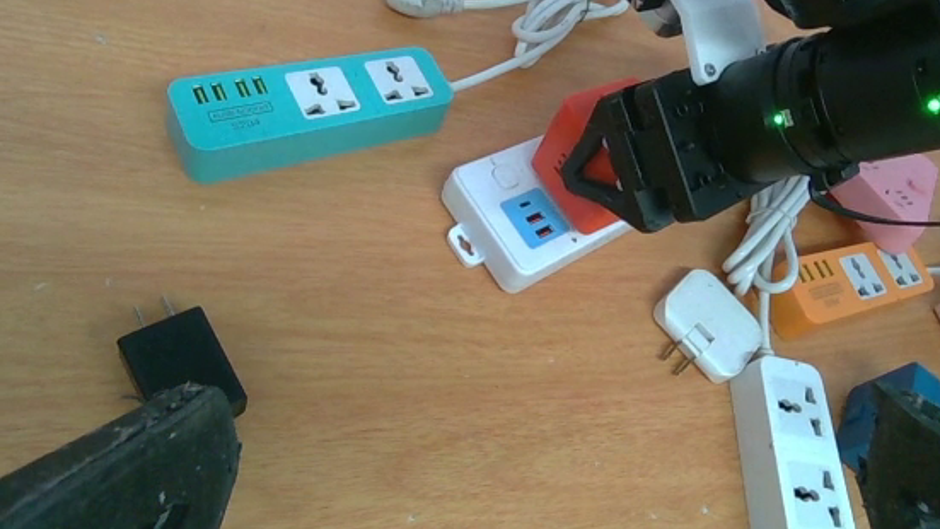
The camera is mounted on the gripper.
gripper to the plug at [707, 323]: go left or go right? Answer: right
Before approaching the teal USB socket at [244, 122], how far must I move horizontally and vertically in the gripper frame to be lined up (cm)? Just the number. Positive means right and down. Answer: (-16.1, 4.9)
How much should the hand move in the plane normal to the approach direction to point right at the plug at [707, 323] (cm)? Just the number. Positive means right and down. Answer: (10.1, 18.9)
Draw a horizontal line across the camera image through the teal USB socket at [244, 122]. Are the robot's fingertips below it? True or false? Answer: true
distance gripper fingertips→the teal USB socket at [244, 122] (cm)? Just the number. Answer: 30.9
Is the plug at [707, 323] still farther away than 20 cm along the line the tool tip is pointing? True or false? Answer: true
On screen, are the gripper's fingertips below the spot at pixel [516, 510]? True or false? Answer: false
